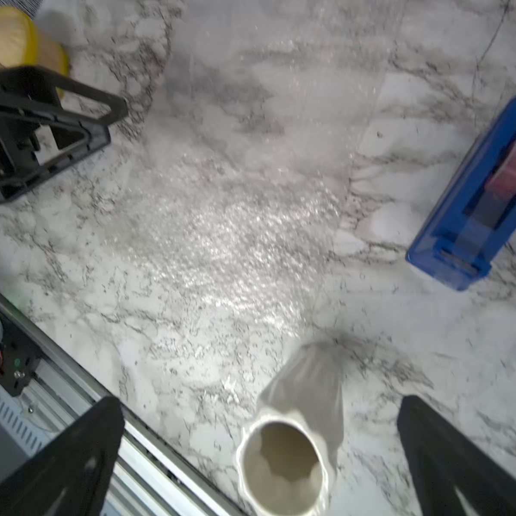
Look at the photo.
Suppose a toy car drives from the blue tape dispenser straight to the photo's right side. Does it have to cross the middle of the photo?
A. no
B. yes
A
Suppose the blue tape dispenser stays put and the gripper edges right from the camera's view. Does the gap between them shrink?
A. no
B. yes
B
